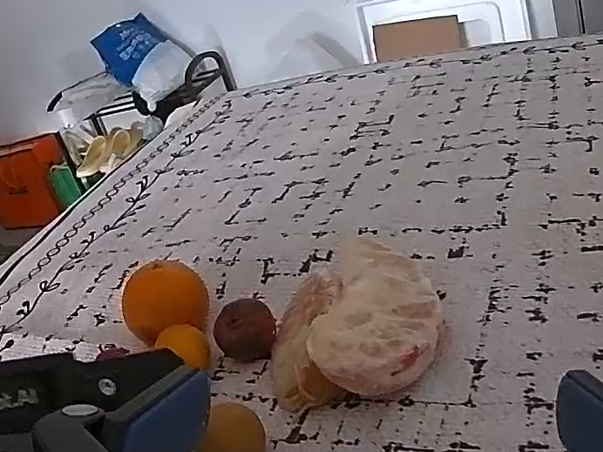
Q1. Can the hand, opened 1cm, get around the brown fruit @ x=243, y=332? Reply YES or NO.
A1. NO

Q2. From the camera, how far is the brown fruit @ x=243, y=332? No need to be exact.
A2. 0.26m

